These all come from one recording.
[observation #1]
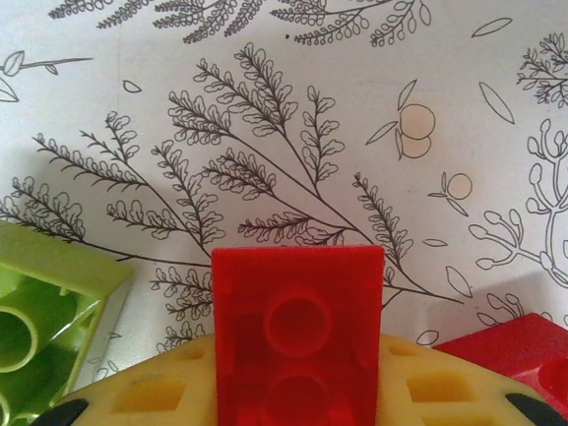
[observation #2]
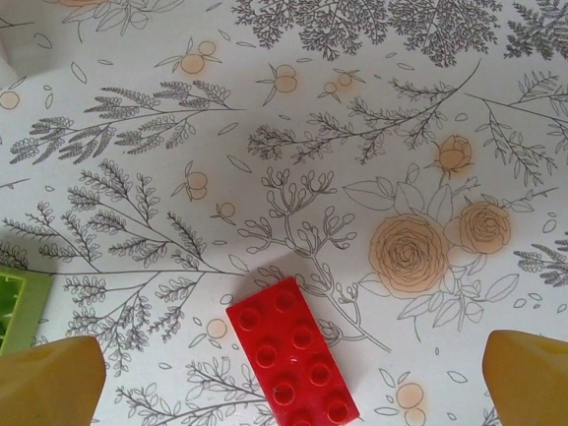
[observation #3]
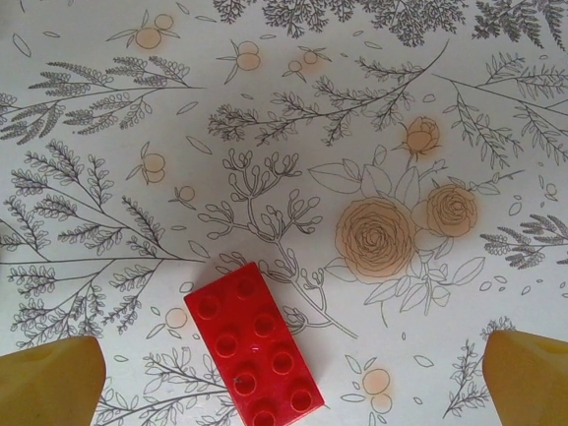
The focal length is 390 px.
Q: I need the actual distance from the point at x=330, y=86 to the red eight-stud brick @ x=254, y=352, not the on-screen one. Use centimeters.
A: 12.7 centimeters
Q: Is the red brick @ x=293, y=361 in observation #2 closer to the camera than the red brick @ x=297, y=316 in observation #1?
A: No
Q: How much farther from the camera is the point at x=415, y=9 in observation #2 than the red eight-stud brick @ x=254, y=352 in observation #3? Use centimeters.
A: 5.2 centimeters
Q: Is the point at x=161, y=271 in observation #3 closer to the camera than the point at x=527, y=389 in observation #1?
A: No
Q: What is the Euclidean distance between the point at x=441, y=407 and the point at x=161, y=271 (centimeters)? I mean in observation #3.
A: 14.2 centimeters
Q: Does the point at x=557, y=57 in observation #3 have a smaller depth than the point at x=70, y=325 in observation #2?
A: No
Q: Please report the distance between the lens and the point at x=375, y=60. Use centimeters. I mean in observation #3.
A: 19.1 centimeters
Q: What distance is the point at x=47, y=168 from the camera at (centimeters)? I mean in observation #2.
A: 18.2 centimeters
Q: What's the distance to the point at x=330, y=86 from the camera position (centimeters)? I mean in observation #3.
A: 18.7 centimeters
